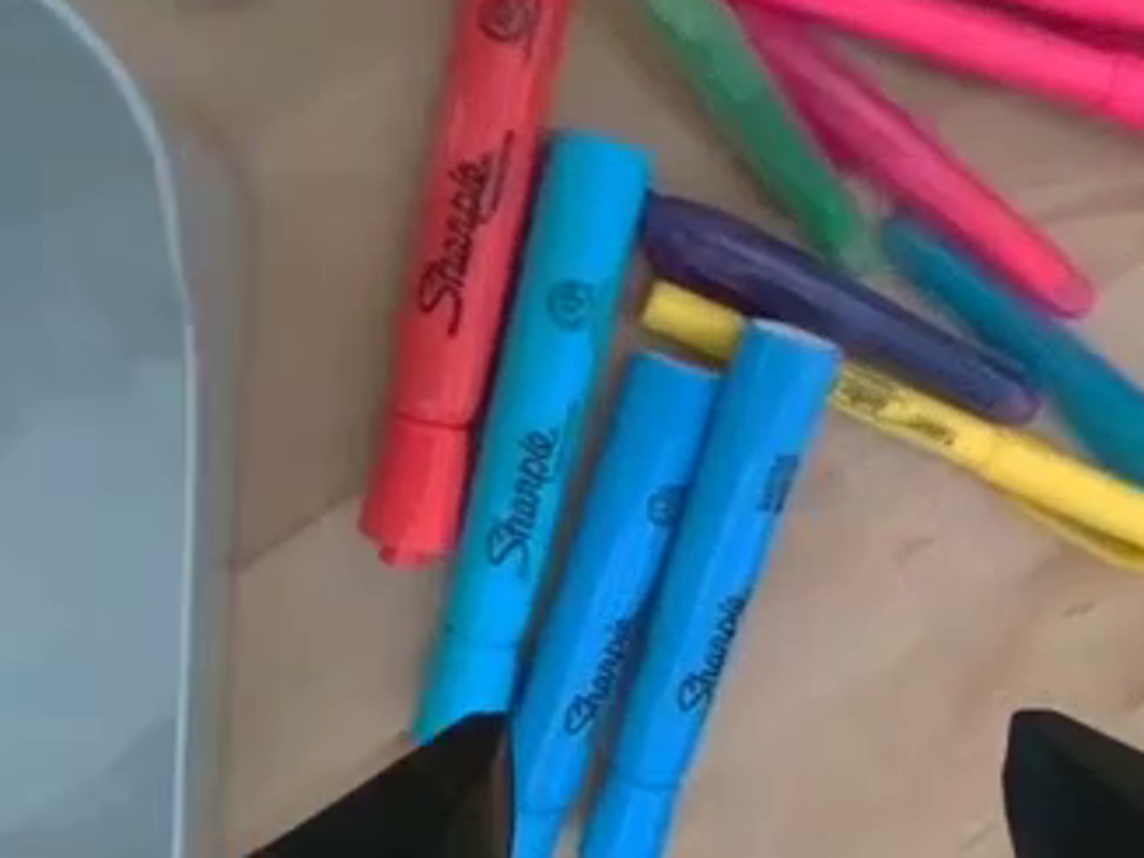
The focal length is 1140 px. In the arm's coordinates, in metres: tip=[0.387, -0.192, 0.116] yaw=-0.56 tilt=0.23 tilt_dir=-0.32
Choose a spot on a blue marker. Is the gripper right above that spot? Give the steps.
Blue marker: pixel (592, 173)
Spot straight below the gripper: (594, 512)
Gap right in the picture ≈ 0.001 m
Gap up in the picture ≈ 0.059 m
Picture right, in the arm's axes = (cos(yaw), sin(yaw)) = (cos(-0.56), sin(-0.56)) = (0.847, -0.531)
Picture up, in the arm's axes = (-sin(yaw), cos(yaw)) = (0.531, 0.847)
Move = gap right · picture right + gap up · picture up = 0.001 · (0.847, -0.531) + 0.059 · (0.531, 0.847) = (0.032, 0.049) m
Goal = tip + move = (0.387, -0.192) + (0.032, 0.049) = (0.419, -0.143) m
Distance to move = √(0.032² + 0.049²) = 0.059 m
Lined up (within 0.02 m)? 0.059 ≥ 0.02, so no
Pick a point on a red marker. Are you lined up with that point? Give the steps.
Red marker: pixel (512, 5)
Spot straight below the gripper: (594, 512)
Gap right in the picture ≈ -0.012 m
Gap up in the picture ≈ 0.086 m
Picture right, in the arm's axes = (cos(yaw), sin(yaw)) = (cos(-0.56), sin(-0.56)) = (0.847, -0.531)
Picture up, in the arm's axes = (-sin(yaw), cos(yaw)) = (0.531, 0.847)
Move = gap right · picture right + gap up · picture up = -0.012 · (0.847, -0.531) + 0.086 · (0.531, 0.847) = (0.036, 0.079) m
Goal = tip + move = (0.387, -0.192) + (0.036, 0.079) = (0.423, -0.113) m
Distance to move = √(0.036² + 0.079²) = 0.087 m
Lined up (within 0.02 m)? 0.087 ≥ 0.02, so no
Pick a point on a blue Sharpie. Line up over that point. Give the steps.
Blue Sharpie: pixel (582, 653)
Spot straight below the gripper: (594, 512)
Gap right in the picture ≈ -0.003 m
Gap up in the picture ≈ -0.027 m
Picture right, in the arm's axes = (cos(yaw), sin(yaw)) = (cos(-0.56), sin(-0.56)) = (0.847, -0.531)
Picture up, in the arm's axes = (-sin(yaw), cos(yaw)) = (0.531, 0.847)
Move = gap right · picture right + gap up · picture up = -0.003 · (0.847, -0.531) + (-0.027) · (0.531, 0.847) = (-0.017, -0.021) m
Goal = tip + move = (0.387, -0.192) + (-0.017, -0.021) = (0.370, -0.213) m
Distance to move = √((-0.017)² + (-0.021)²) = 0.027 m
Lined up already (within 0.02 m)? 0.027 ≥ 0.02, so no
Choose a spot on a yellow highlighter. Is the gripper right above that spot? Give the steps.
Yellow highlighter: pixel (1103, 513)
Spot straight below the gripper: (594, 512)
Gap right in the picture ≈ 0.106 m
Gap up in the picture ≈ -0.005 m
Picture right, in the arm's axes = (cos(yaw), sin(yaw)) = (cos(-0.56), sin(-0.56)) = (0.847, -0.531)
Picture up, in the arm's axes = (-sin(yaw), cos(yaw)) = (0.531, 0.847)
Move = gap right · picture right + gap up · picture up = 0.106 · (0.847, -0.531) + (-0.005) · (0.531, 0.847) = (0.087, -0.061) m
Goal = tip + move = (0.387, -0.192) + (0.087, -0.061) = (0.474, -0.253) m
Distance to move = √(0.087² + (-0.061)²) = 0.106 m
Lined up (within 0.02 m)? 0.106 ≥ 0.02, so no
